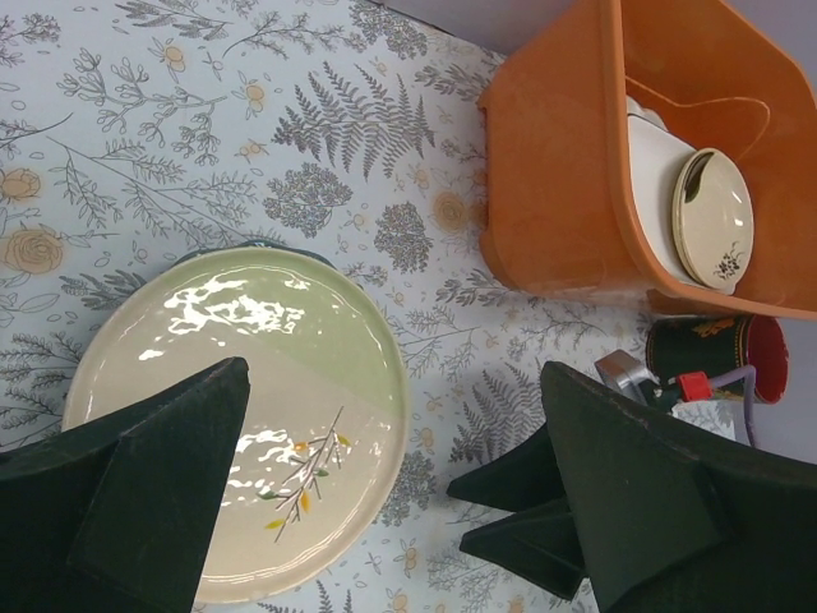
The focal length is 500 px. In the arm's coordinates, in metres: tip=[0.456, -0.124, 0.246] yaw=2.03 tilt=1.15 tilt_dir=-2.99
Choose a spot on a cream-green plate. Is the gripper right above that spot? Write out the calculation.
Cream-green plate: at (322, 443)
Spot straight below the gripper: (207, 386)
Gap right in the image: about 0.066 m
Gap up in the image: about -0.036 m
Image right, in the arm's axes = (cos(yaw), sin(yaw)) = (cos(2.03), sin(2.03)) = (-0.443, 0.896)
Image up, in the arm's axes = (-sin(yaw), cos(yaw)) = (-0.896, -0.443)
Move = gap right * image right + gap up * image up = 0.066 * (-0.443, 0.896) + (-0.036) * (-0.896, -0.443) = (0.003, 0.075) m
New position = tip + move = (0.456, -0.124) + (0.003, 0.075) = (0.459, -0.049) m
Length of the move = sqrt(0.003^2 + 0.075^2) = 0.075 m
Lined up (within 0.02 m)? 0.075 >= 0.02, so no
